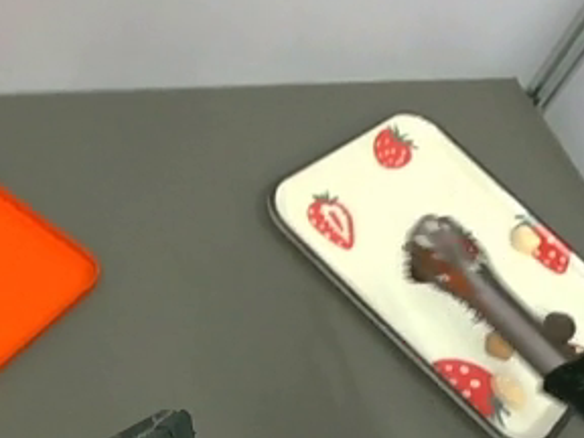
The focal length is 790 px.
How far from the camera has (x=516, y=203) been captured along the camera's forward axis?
870 millimetres

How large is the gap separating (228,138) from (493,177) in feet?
0.981

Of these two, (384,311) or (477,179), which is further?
(477,179)

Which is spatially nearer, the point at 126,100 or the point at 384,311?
the point at 384,311

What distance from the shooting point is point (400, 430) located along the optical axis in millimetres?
652

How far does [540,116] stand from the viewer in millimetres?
1007

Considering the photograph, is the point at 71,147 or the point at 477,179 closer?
the point at 71,147

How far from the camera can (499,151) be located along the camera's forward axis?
0.935 meters

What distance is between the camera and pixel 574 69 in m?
1.026

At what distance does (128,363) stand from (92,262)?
0.093 meters

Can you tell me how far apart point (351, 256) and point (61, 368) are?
281 mm

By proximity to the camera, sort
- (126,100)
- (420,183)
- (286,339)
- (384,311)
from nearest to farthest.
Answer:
(286,339) → (384,311) → (126,100) → (420,183)

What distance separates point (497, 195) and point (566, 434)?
0.288m

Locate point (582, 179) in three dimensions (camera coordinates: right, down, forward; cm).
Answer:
(35.9, -5.1, 95.2)

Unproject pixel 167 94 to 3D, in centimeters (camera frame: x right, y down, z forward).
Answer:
(-11.8, -11.9, 82.2)

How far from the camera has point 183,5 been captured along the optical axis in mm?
758

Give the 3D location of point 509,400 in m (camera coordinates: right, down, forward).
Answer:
(0.200, 0.166, 0.698)

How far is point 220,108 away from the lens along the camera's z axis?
83.1 centimetres

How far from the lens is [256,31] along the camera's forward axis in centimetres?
81.3

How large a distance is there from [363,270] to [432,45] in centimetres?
32.0

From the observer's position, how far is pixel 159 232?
2.336 ft

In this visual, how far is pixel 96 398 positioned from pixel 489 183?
19.30 inches

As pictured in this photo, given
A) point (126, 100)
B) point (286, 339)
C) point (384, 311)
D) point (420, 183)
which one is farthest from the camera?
point (420, 183)
